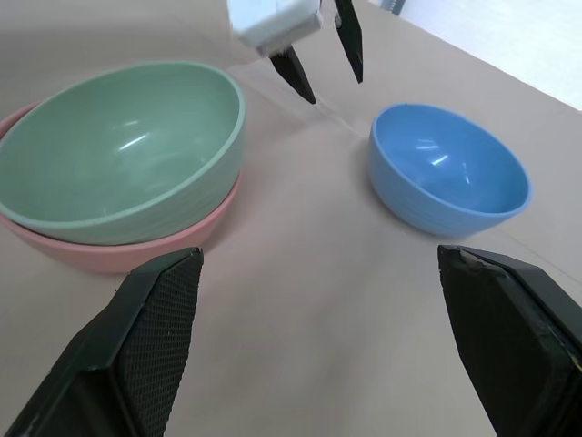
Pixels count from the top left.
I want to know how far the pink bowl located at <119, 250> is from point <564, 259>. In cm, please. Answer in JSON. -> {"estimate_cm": 37.1}
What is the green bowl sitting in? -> The green bowl is sitting in a pink bowl.
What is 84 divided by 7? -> 84 divided by 7 is 12.
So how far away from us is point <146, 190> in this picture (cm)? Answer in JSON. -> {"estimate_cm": 25.9}
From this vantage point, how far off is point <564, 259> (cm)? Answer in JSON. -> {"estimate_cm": 32.7}
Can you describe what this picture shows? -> Seen between two black gripper fingers, a green bowl nested in a pink one and a separate blue bowl sit on a pale surface, with part of a white device with two black prongs at the top.
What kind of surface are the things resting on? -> A plain, pale tabletop
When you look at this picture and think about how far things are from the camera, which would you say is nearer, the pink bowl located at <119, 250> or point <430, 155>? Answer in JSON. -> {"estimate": "pink bowl located at <119, 250>"}
